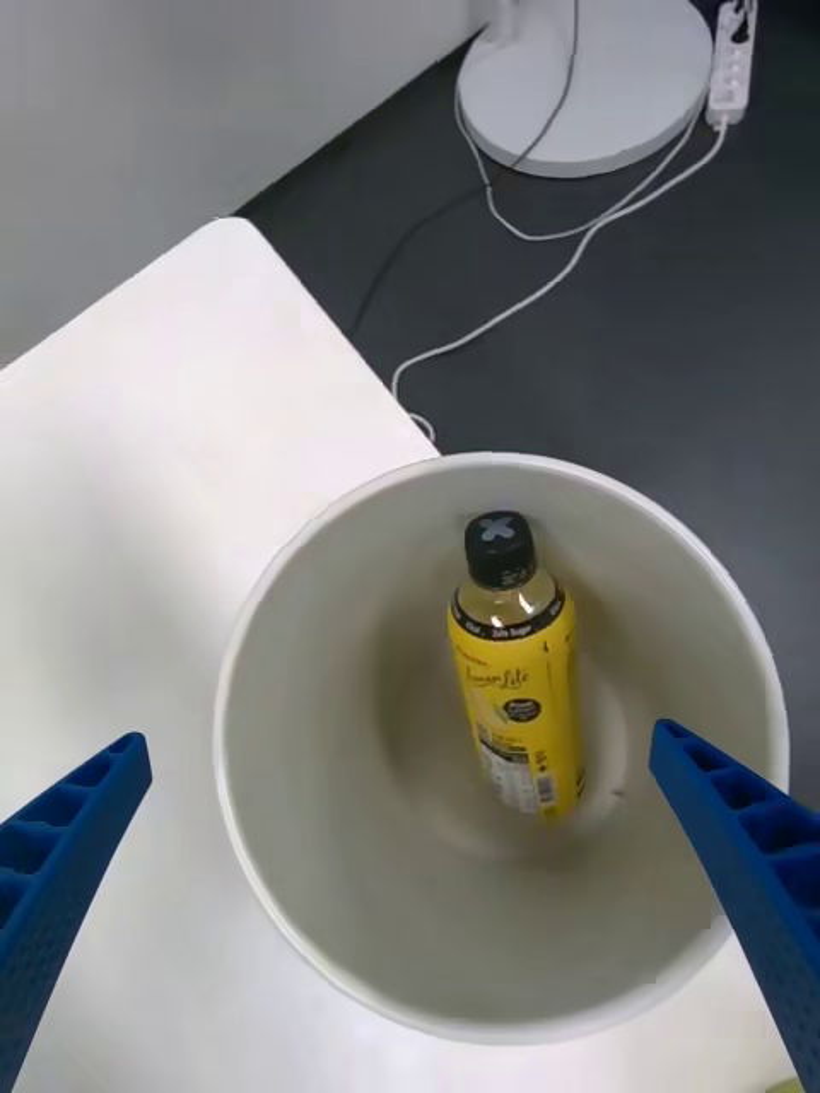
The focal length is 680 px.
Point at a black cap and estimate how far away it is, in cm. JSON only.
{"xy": [494, 549], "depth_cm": 28.9}
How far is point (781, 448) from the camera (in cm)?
120.4
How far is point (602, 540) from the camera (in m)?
0.29
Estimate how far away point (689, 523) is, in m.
1.20
